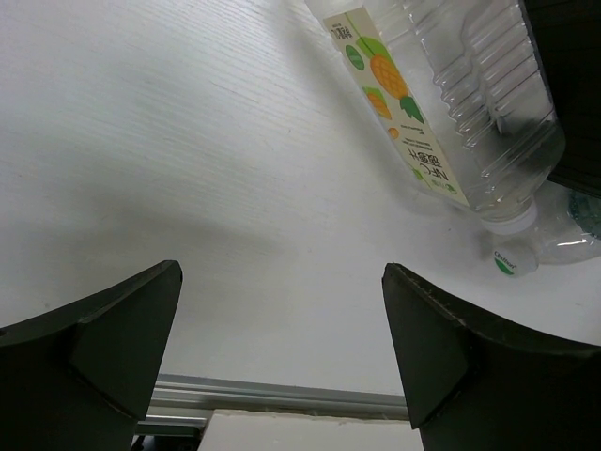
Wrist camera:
The camera's distance to the bottle seen at [447, 70] comes out to 7.4 inches.
The actual distance between the bottle seen at [447, 70] and the white cap seen at [514, 257] is close to 7.9 inches.
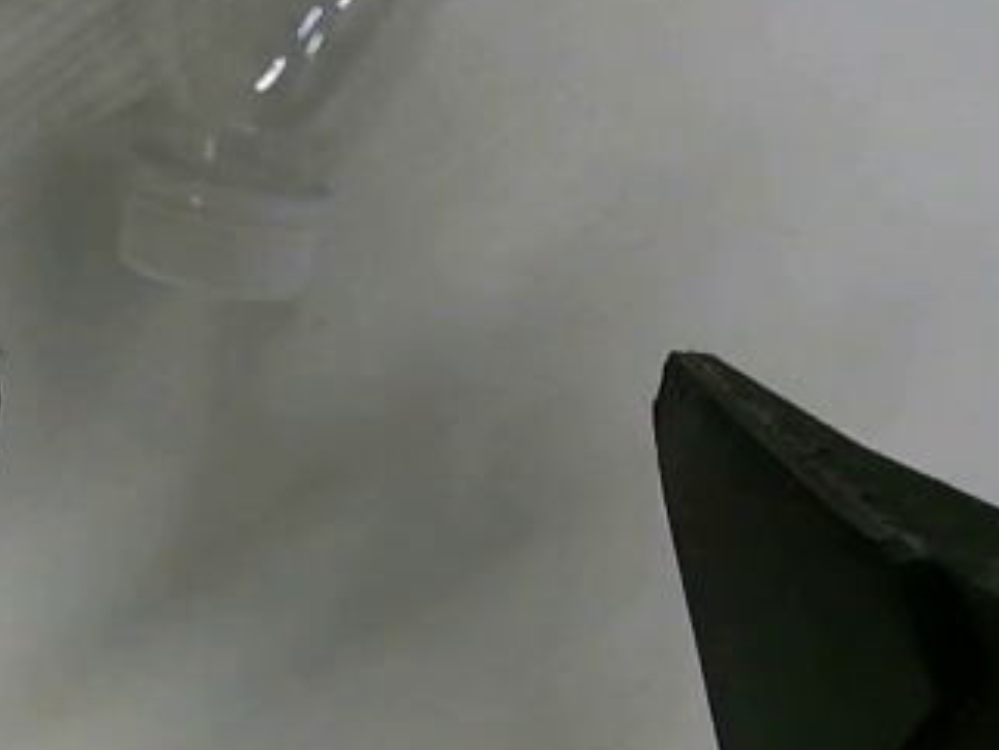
The camera's distance to the white cap seen at [193, 233] comes out to 7.4 inches.
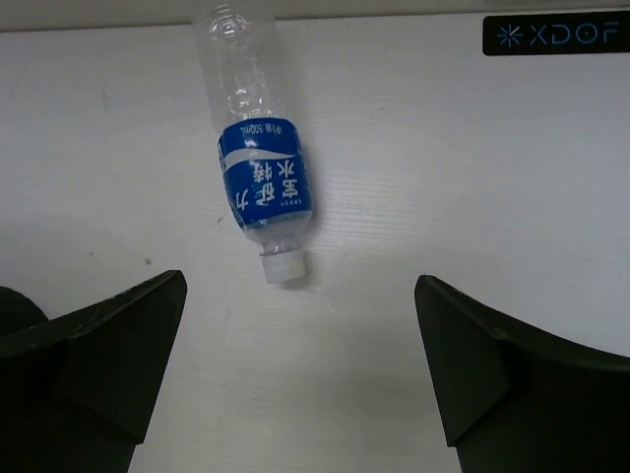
The camera's distance to the blue label seen at [261, 158] comes out to 10.3 inches.
